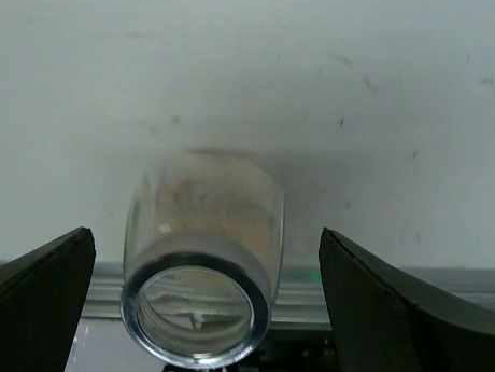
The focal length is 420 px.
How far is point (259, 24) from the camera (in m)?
0.23
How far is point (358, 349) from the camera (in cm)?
10.6
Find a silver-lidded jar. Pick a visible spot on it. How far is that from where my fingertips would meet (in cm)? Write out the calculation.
Where the fingertips would meet: pixel (206, 237), depth ≈ 14.9 cm
Silver-lidded jar: pixel (215, 235), depth ≈ 18.6 cm
Forward = object depth − fingertip depth = 18.6 − 14.9 = 3.7 cm
Right of the fingertips ≈ 0.3 cm
Down from the fingertips ≈ 0.3 cm
Straight-line distance = √(forward² + right² + down²) = √(3.7² + 0.3² + 0.3²) = 3.7 cm
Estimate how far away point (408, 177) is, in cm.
26.5
